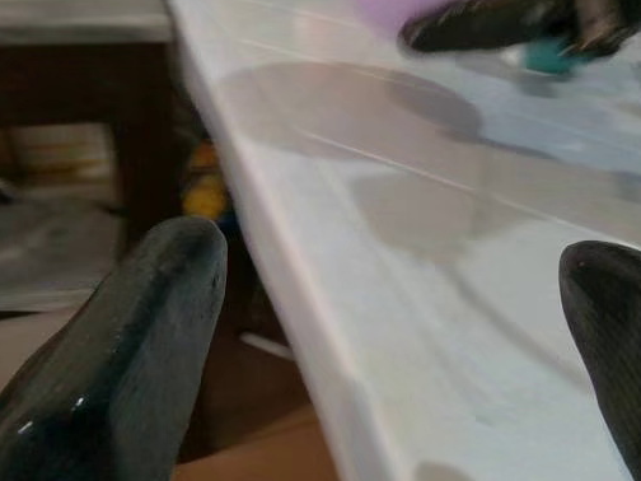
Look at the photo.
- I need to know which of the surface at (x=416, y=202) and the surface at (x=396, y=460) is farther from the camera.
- It would be the surface at (x=416, y=202).
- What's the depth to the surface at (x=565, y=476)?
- Close to 5.1 inches.
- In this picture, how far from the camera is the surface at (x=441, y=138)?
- 11.2 inches or so.
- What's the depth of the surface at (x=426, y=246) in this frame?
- It's 8.0 inches away.
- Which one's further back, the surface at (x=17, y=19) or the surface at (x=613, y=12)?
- The more distant is the surface at (x=17, y=19).
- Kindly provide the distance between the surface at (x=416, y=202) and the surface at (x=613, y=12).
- Close to 4.3 inches.
